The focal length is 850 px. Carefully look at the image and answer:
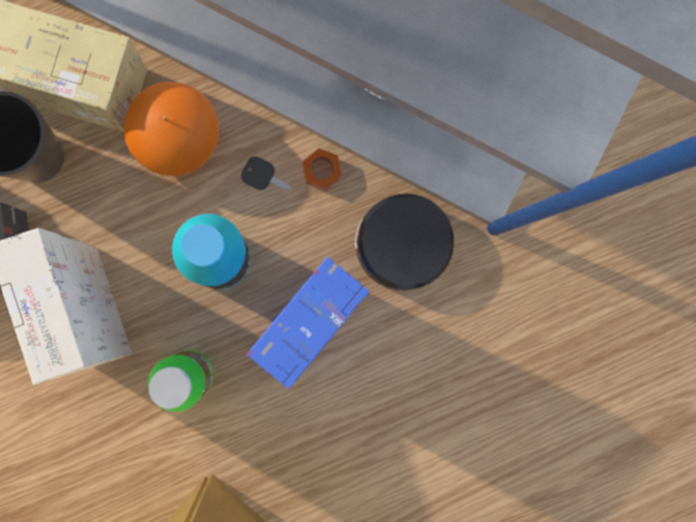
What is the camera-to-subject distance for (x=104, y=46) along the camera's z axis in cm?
68.0

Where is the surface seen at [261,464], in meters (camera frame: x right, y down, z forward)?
(-0.078, 0.183, 0.761)

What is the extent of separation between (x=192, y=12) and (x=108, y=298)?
26.8 centimetres

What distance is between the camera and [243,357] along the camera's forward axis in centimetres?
76.5

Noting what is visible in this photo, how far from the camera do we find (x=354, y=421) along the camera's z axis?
0.77 m

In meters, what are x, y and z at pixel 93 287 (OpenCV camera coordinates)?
(-0.209, 0.022, 0.691)

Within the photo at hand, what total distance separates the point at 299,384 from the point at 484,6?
37.0 centimetres

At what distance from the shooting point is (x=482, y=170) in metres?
0.78

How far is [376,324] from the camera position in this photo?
776 millimetres

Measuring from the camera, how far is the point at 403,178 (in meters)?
0.78

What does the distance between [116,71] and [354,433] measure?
374 mm

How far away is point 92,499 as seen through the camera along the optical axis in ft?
2.45

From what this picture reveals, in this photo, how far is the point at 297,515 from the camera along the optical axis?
0.76 metres

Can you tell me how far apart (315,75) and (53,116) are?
24.2 centimetres

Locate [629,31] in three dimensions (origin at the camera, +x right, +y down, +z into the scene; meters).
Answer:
(0.111, -0.091, 0.345)

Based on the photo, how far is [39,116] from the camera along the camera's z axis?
664 mm
